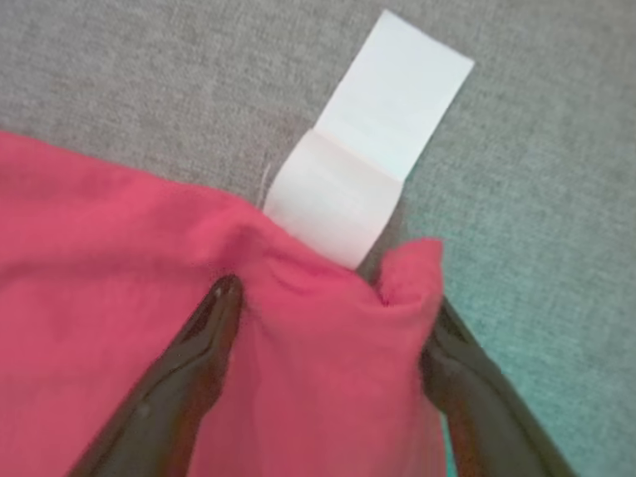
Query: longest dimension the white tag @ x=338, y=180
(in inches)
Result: 2.3 in.
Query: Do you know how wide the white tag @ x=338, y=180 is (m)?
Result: Maybe 0.026 m.
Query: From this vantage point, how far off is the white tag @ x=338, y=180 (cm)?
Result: Its depth is about 9.7 cm.
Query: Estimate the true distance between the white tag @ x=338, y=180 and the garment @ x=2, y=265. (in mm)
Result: 87 mm
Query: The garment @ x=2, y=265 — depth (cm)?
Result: About 10.2 cm from the camera.
